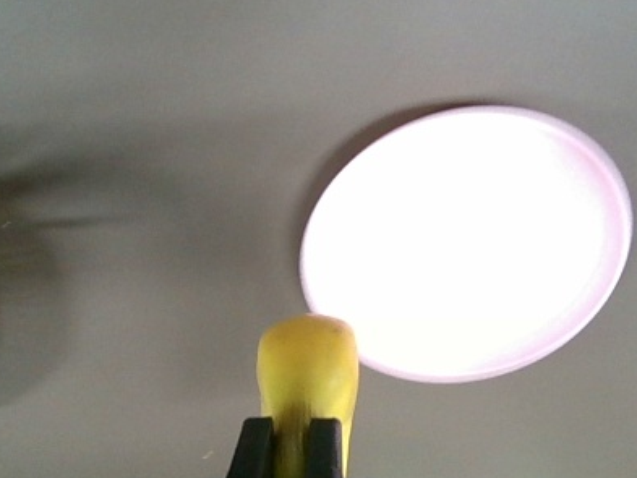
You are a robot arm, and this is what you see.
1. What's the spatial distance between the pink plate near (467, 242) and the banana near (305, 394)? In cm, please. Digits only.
24.3
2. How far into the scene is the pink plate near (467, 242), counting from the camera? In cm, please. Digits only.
39.2
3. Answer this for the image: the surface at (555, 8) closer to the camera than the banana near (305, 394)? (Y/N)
N
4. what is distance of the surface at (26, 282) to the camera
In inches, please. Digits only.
16.7
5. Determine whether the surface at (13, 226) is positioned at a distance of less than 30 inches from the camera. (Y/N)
Y
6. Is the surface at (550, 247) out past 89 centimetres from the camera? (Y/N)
N
